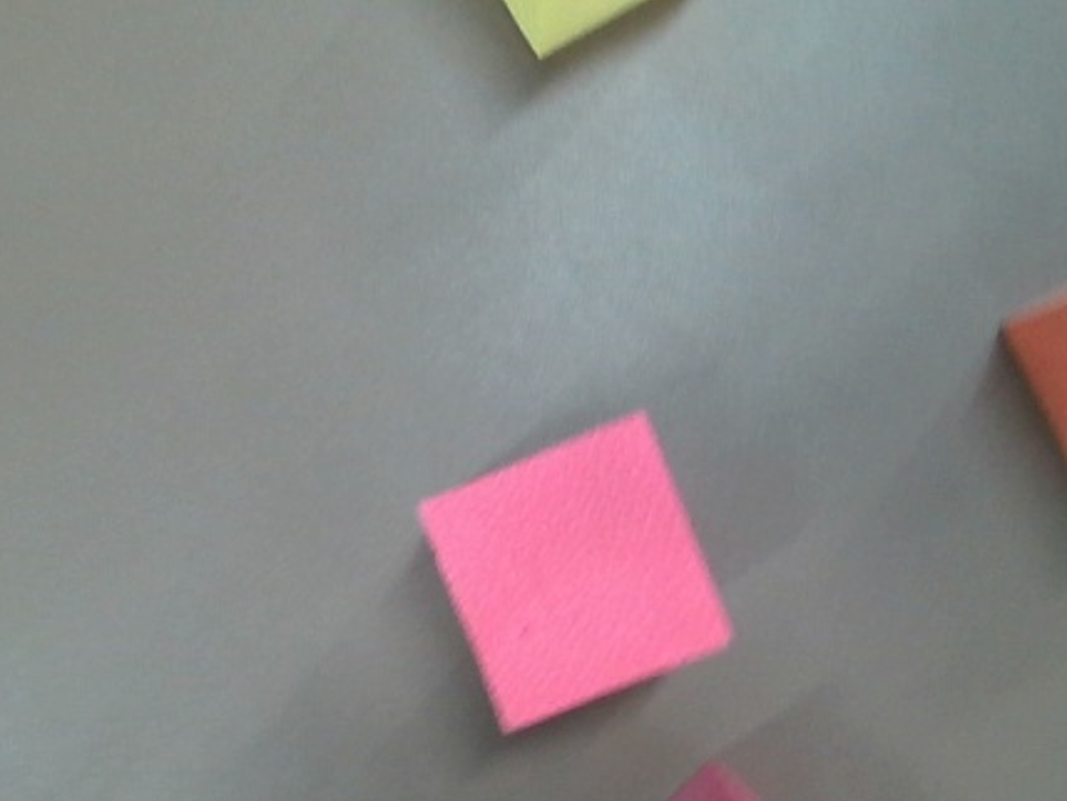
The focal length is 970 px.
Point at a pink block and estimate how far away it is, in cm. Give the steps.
Position in the image: (570, 563)
Opposite edges: (530, 458), (620, 687)
Apparent span = sqrt((620 - 530)^2 + (687 - 458)^2) = 246 px
Physical span: about 6.0 cm
Distance from the camera = focal length * physical span / apparent span = 970 * 6.0 / 246 = 23.7 cm
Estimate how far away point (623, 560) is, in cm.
23.5
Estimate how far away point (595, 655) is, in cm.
23.6
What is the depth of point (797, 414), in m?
0.294
